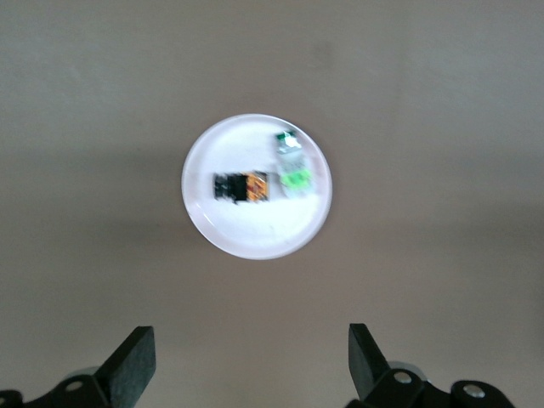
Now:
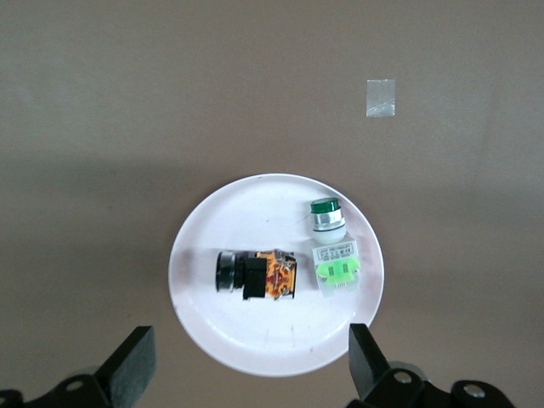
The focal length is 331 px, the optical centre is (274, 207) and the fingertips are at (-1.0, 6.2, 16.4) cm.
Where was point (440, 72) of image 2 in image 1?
[363, 33]
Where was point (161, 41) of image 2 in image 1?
[163, 26]
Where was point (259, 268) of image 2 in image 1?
[243, 181]
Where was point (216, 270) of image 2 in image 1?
[214, 186]
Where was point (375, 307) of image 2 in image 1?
[326, 207]
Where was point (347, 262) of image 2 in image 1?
[302, 173]
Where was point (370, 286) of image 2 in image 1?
[321, 191]
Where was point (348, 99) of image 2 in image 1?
[298, 58]
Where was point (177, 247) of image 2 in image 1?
[186, 173]
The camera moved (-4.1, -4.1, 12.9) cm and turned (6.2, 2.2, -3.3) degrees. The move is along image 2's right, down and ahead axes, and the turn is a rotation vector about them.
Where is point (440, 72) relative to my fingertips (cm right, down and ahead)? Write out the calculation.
Match in image 1: (363, 33)
Lens distortion: small
With the camera's turn undone = (363, 33) rotated by (-6.2, -2.2, 3.3) degrees = (354, 82)
Parallax in x = 354 - 440 = -86 px
Pixels from centre = 354 - 274 = 80 px
Depth = (focal length · move right - pixels from centre · move ahead) / parallax = (331 · (-4.1) - 80 · 12.9) / (-86) = (-1357.1 - 1032) / (-86) = -2389.1 / (-86) = 27.8 cm
Right of the camera ≈ 14.1 cm
Down from the camera ≈ -11.5 cm
From the fingertips = (right, down, depth) - fingertips = (14.1, -11.5, 27.8) - (-1.0, 6.2, 16.4) = (15.1, -17.7, 11.4) cm
Between the fingers? no
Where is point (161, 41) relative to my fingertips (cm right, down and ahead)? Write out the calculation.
Match in image 1: (163, 26)
Lens distortion: small, but the point shifts too little to triangulate reliably
Estimated depth ≈ 26.7 cm
Right of the camera ≈ -9.2 cm
Down from the camera ≈ -13.6 cm
From the fingertips = (right, down, depth) - fingertips = (-9.2, -13.6, 26.7) - (-1.0, 6.2, 16.4) = (-8.2, -19.8, 10.3) cm
Between the fingers? no
